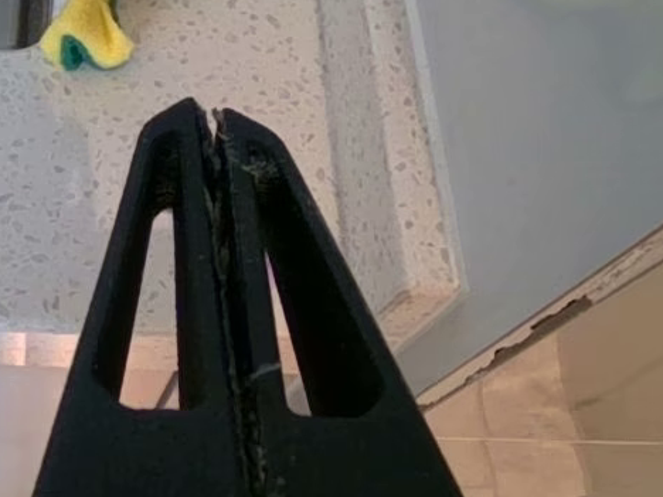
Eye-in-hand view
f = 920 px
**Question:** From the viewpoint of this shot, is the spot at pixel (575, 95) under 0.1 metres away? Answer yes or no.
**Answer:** no

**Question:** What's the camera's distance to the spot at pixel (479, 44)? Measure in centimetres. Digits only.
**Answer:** 27.2

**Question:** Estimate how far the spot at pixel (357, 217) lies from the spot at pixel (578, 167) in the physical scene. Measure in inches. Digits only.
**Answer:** 3.8

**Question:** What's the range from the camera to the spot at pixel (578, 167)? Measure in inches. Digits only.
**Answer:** 9.0

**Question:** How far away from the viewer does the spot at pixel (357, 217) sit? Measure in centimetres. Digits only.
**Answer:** 31.1

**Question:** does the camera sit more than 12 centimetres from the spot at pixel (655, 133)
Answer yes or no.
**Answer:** yes

